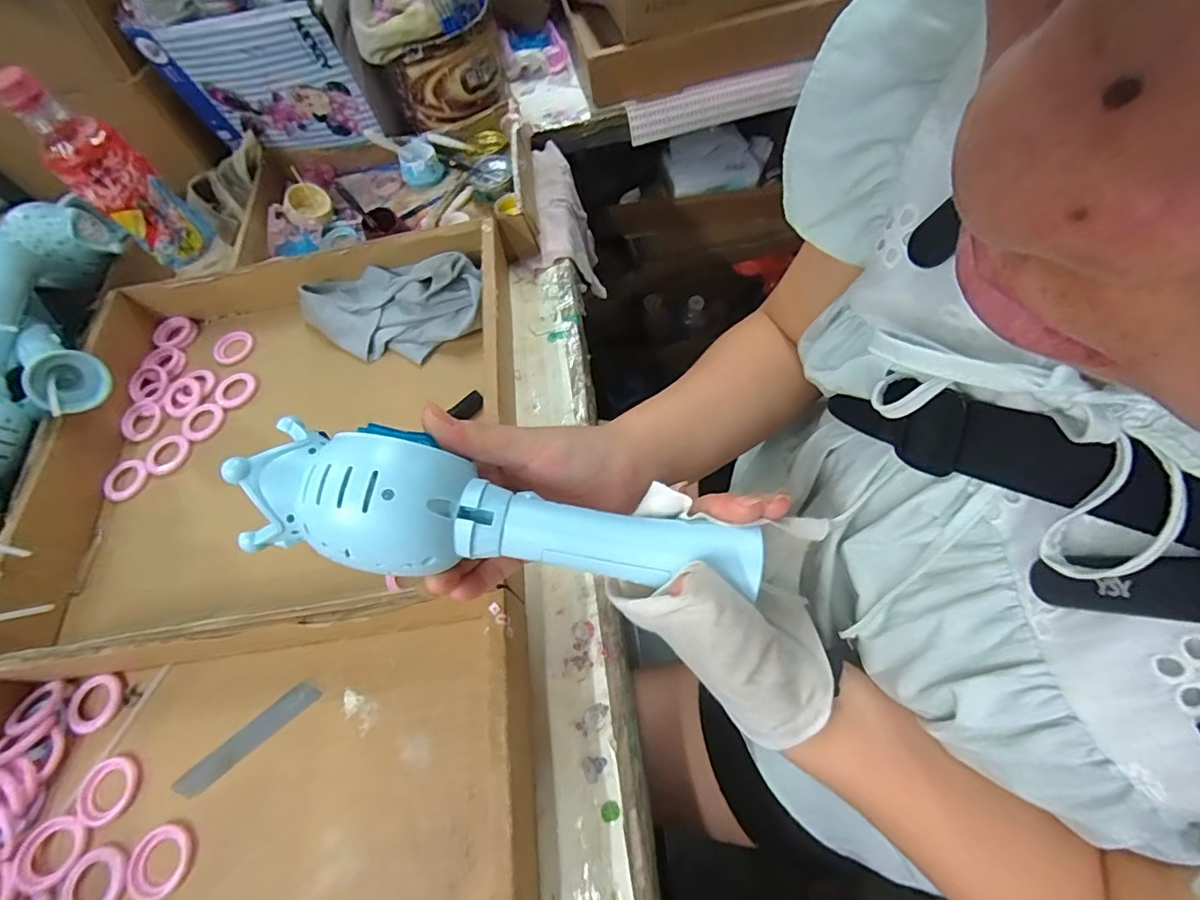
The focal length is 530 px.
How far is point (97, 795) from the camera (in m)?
0.342
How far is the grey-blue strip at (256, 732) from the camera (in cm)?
35.2
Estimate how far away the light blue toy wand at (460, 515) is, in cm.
24.2
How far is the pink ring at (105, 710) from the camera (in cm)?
37.2
